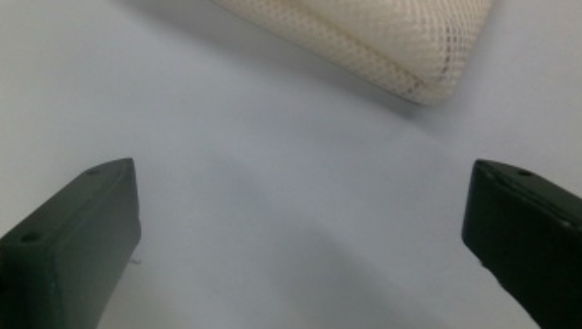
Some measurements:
### I'd like the distance from the camera to the spot at (481, 317). Roughly is fine. Say it as you would aloud.
fourteen centimetres

### depth of the spot at (579, 98)
Roughly is fine. Say it as you would aloud.
nineteen centimetres

### Checking: how far is the spot at (433, 49) from the spot at (574, 0)? Roughly is fine. Say it as you would aloud.
thirteen centimetres

### What is the true 3D distance from the spot at (481, 317) to the spot at (70, 35)? Roughly is fine. Say it as you would aloud.
twenty-three centimetres

### From the camera, how far is the spot at (574, 0)? Roughly is fine. Say it as you would aloud.
twenty-two centimetres

### Of the two, the spot at (433, 49) and the spot at (107, 256), which is closest to the camera?
the spot at (107, 256)

### Out of the spot at (70, 35) and the spot at (544, 235), which is closer in?
the spot at (544, 235)

